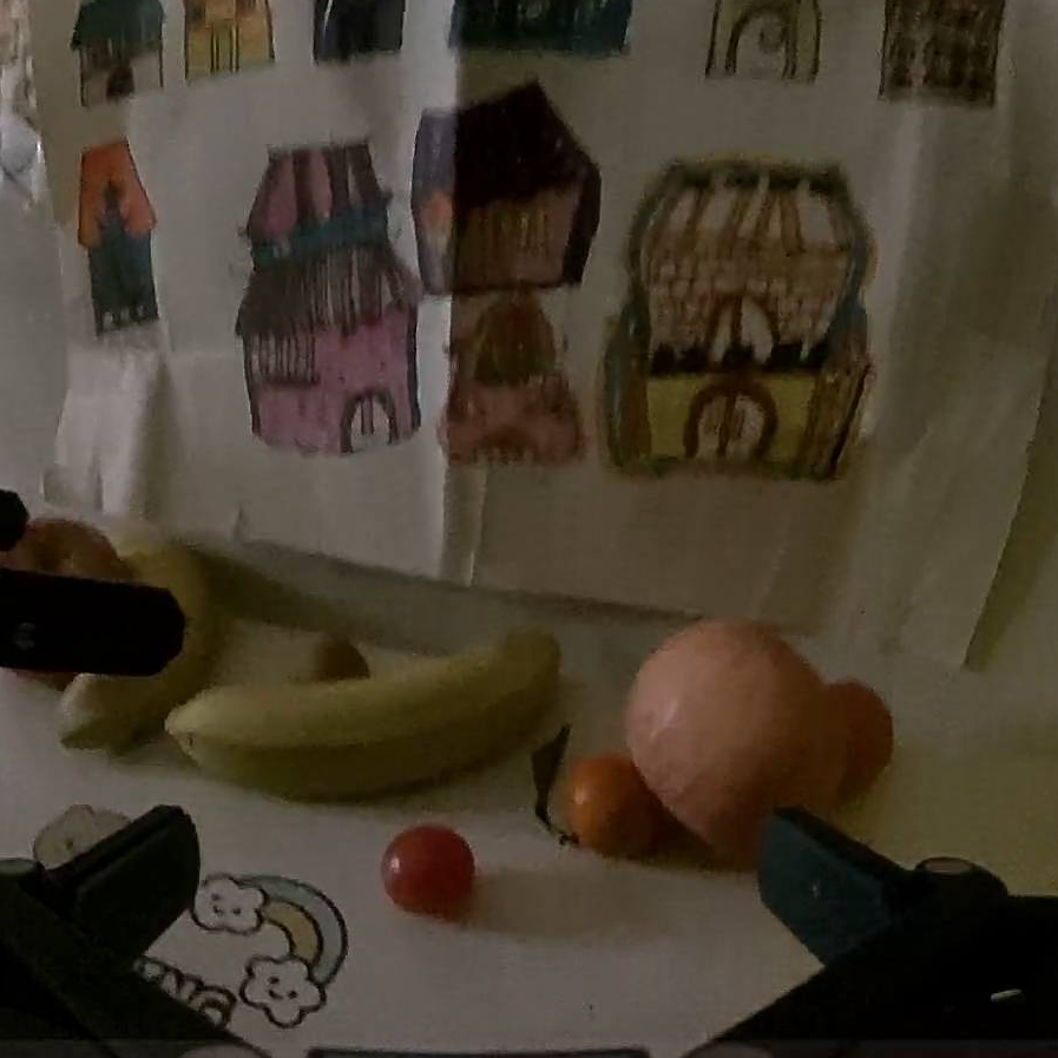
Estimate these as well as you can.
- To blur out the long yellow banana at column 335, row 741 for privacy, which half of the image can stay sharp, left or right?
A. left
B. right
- B.
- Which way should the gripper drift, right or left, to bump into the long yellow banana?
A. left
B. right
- A.
